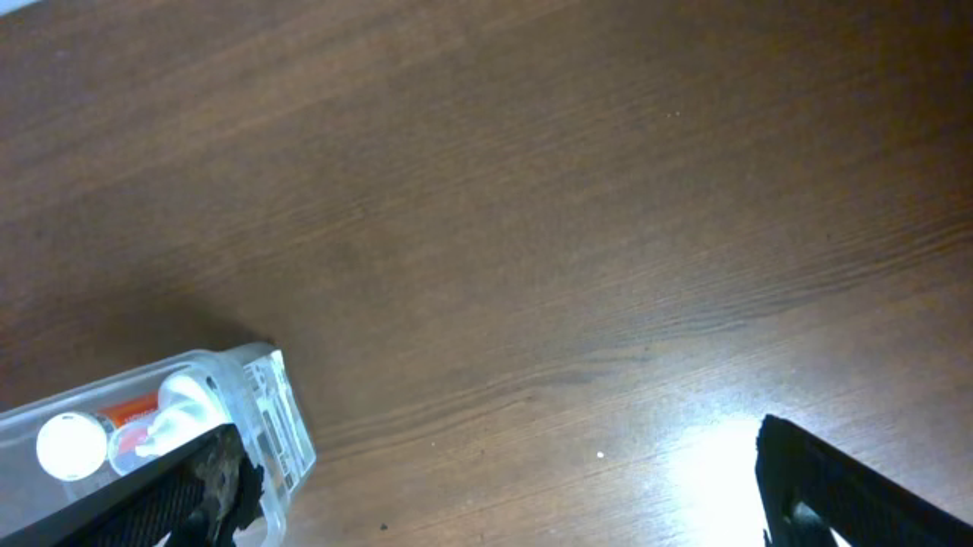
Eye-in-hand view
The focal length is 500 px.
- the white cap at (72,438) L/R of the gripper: left
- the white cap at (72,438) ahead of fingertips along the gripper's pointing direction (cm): 11.9
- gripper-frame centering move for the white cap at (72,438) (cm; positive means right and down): [-21.1, 11.0]
